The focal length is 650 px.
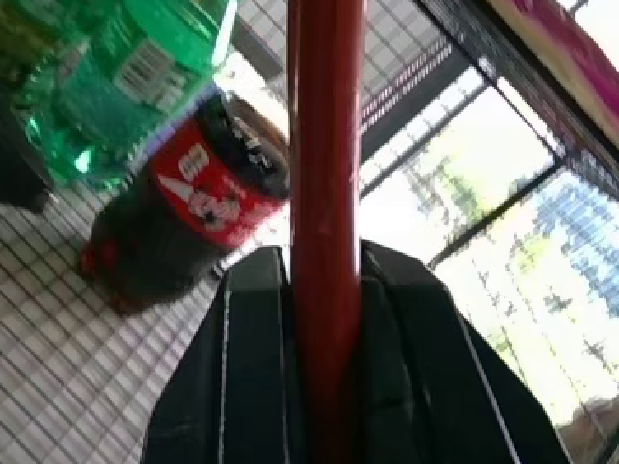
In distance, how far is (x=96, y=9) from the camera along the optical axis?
0.303 meters

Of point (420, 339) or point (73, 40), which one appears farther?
point (73, 40)

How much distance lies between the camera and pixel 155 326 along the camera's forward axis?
0.330 meters

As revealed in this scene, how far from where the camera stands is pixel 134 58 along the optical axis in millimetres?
304

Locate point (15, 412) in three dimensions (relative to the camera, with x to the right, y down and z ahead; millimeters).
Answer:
(-106, 66, 228)

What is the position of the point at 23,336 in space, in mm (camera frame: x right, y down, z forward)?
(-116, 43, 256)

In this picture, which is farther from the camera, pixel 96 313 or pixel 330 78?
pixel 96 313

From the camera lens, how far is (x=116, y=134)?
0.329 m

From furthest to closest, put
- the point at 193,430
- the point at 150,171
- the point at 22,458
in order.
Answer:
the point at 150,171, the point at 22,458, the point at 193,430

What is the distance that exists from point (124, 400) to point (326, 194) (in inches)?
9.28

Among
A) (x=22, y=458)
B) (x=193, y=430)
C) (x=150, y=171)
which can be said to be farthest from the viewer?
(x=150, y=171)

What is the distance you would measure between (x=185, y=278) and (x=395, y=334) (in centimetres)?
24.3

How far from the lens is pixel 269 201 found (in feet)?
0.939

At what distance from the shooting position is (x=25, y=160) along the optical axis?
0.138 metres

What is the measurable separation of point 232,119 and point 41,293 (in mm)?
115

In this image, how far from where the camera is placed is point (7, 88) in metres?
0.323

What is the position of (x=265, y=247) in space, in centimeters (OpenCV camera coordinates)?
(-0.6, 0.2, 8.9)

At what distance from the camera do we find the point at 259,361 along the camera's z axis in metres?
0.069

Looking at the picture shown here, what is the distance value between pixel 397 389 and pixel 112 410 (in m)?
0.228

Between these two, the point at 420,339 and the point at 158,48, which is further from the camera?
the point at 158,48

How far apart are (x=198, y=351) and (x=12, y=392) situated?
193 millimetres

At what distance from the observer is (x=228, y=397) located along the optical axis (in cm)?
6.5

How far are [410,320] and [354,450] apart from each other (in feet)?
0.051
